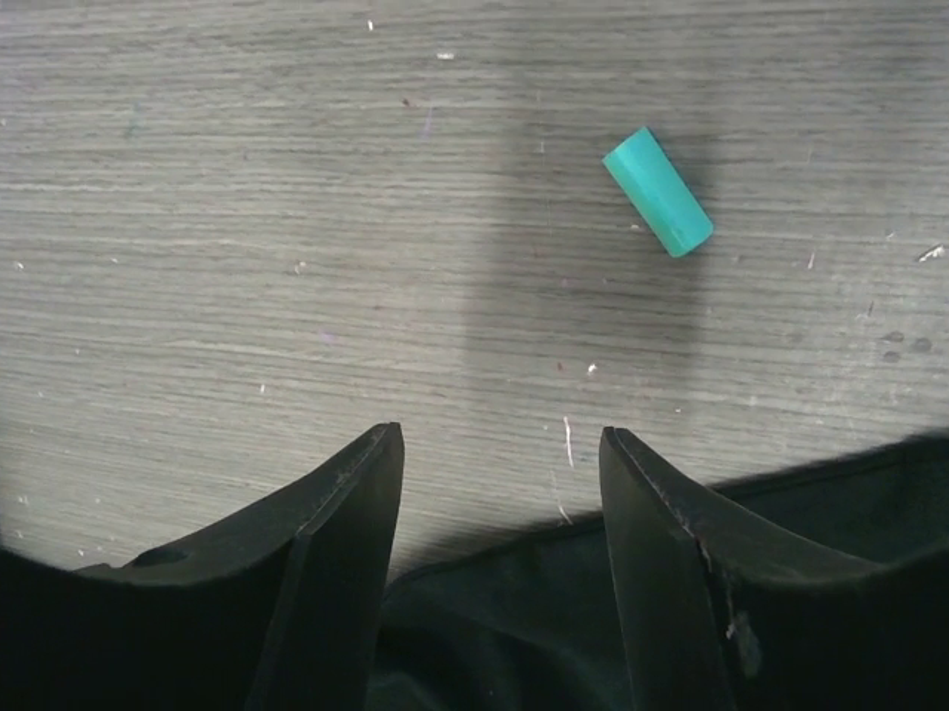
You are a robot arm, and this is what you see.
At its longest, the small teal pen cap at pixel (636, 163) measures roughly 30 millimetres.
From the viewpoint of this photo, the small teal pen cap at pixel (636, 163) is 150 millimetres away.
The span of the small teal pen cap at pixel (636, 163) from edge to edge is 12 millimetres.
